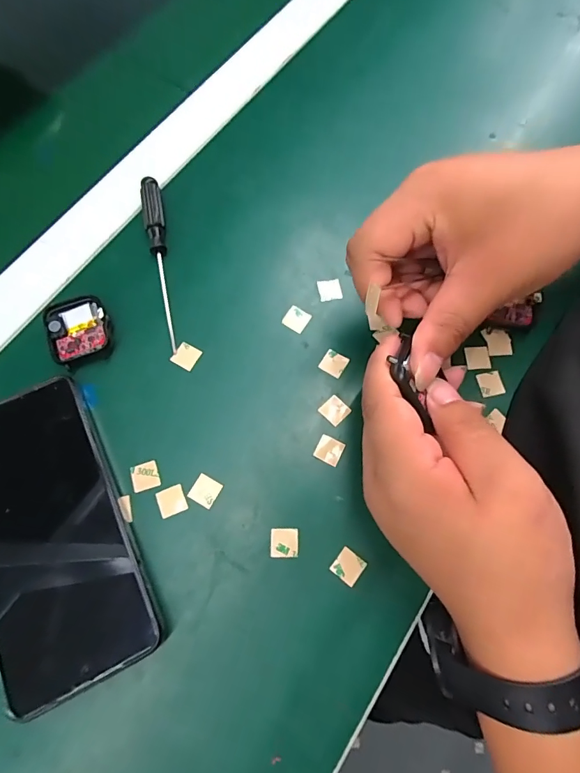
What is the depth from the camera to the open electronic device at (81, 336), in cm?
27.1
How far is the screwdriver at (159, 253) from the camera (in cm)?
28.6
